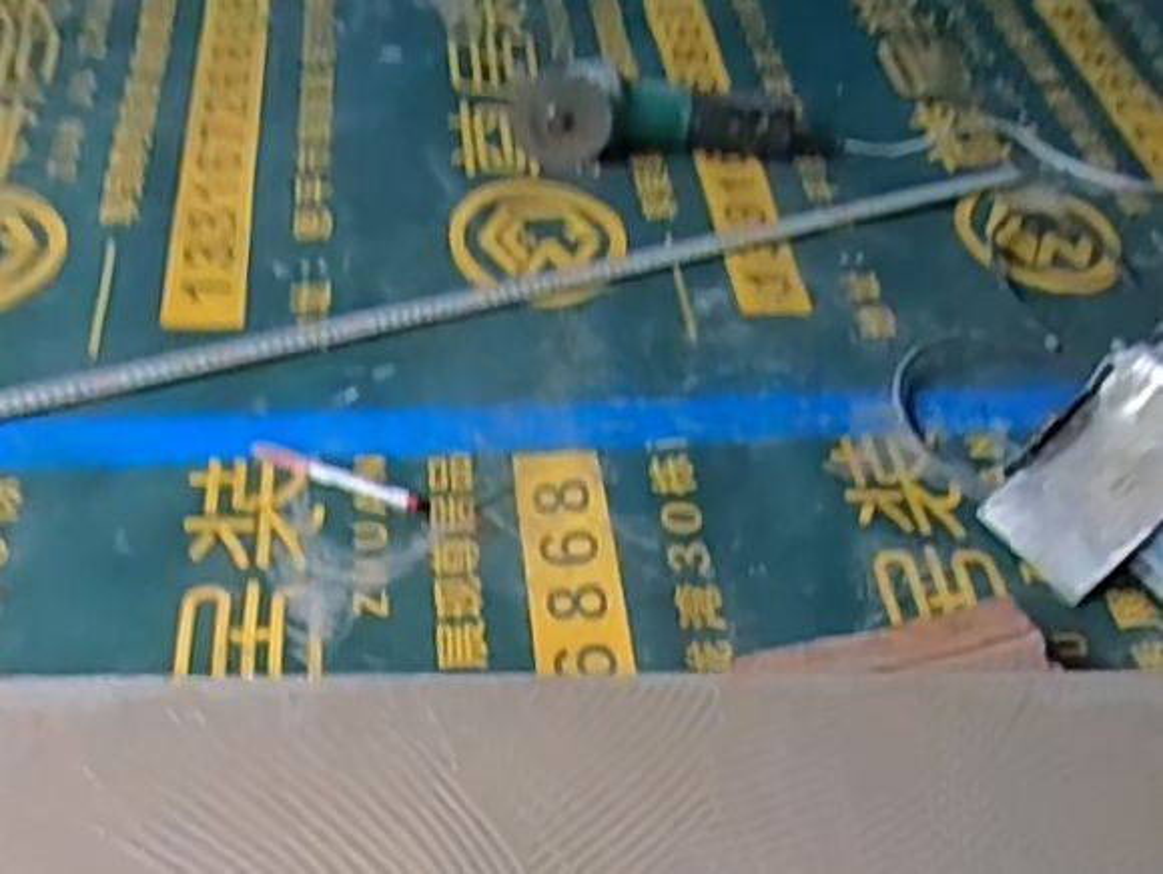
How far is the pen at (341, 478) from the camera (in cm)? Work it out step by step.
Opposite edges: (252, 448), (429, 509)
Actual span across the view ≈ 14.1 cm
Span in the image = √((429 - 252)² + (509 - 448)²) = 187 px
Focal length ≈ 1200 px
Depth = focal length × actual span / span in the image = 1200 × 14.1 / 187 = 90.5 cm
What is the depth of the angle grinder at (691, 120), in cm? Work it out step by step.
Opposite edges: (523, 147), (827, 133)
Actual span across the view ≈ 30.1 cm
Span in the image = √((827 - 523)² + (147 - 133)²) = 304 px
Depth = focal length × actual span / span in the image = 1200 × 30.1 / 304 = 118.8 cm
